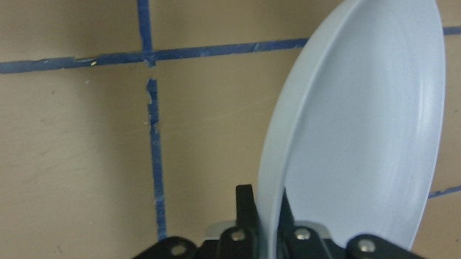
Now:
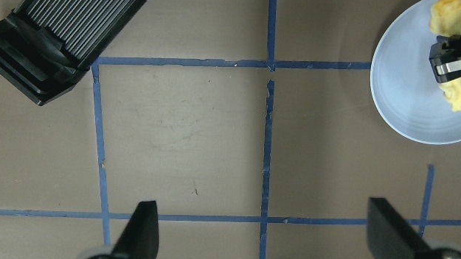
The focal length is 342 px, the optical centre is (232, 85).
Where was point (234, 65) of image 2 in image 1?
[92, 64]
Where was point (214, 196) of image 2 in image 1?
[89, 248]
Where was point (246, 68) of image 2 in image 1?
[111, 65]
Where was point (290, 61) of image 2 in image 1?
[176, 50]
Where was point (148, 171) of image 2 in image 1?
out of view
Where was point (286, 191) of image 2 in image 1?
[190, 220]
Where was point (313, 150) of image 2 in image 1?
[220, 163]
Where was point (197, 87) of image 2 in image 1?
[33, 103]
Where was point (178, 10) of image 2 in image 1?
out of view
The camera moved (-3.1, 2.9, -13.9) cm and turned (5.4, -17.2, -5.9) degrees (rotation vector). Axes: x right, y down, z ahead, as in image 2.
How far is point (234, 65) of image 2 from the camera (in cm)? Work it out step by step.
In image 1: (92, 64)
Lens distortion: small
Corrected for the turn = (92, 64) rotated by (-5.4, 17.2, 5.9) degrees = (203, 89)
Parallax in x = 203 - 234 = -31 px
Pixels from centre = 203 - 232 = -29 px
Depth = (focal length * move right - pixels from centre * move ahead) / parallax = (342 * (-3.1) - (-29) * (-13.9)) / (-31) = (-1060.2 - 403.1) / (-31) = -1463.3 / (-31) = 47.2 cm
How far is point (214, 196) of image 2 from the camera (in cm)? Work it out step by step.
In image 1: (89, 248)
Lens distortion: small
Corrected for the turn = (89, 248) rotated by (-5.4, 17.2, 5.9) degrees = (179, 264)
Parallax in y = 264 - 196 = 68 px
Pixels from centre = 264 - 85 = 179 px
Depth = (focal length * move down - pixels from centre * move ahead) / parallax = (342 * 2.9 - 179 * (-13.9)) / 68 = (991.8 - (-2488.1)) / 68 = 3479.9 / 68 = 51.2 cm
